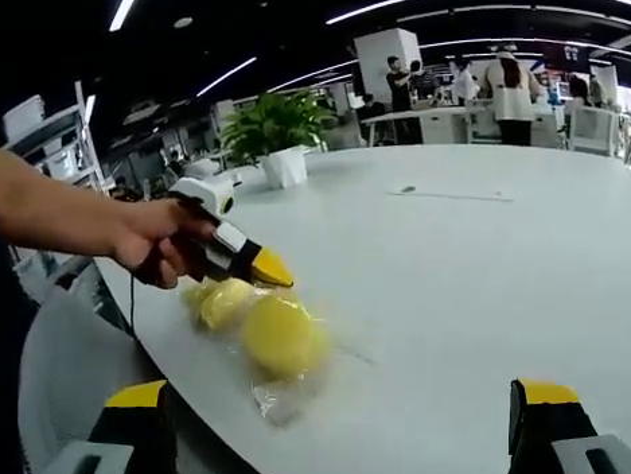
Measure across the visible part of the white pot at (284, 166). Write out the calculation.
Actual span ~ 12.8 cm
Edges: (267, 173), (305, 163)
Apparent span = sqrt((305 - 267)**2 + (173 - 163)**2) = 39 px
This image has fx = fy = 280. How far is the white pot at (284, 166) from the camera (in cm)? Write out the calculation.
Depth = focal length * actual span / apparent span = 280 * 12.8 / 39 = 91.9 cm
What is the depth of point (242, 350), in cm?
30.5
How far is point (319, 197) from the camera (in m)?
0.732
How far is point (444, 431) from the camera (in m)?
0.178
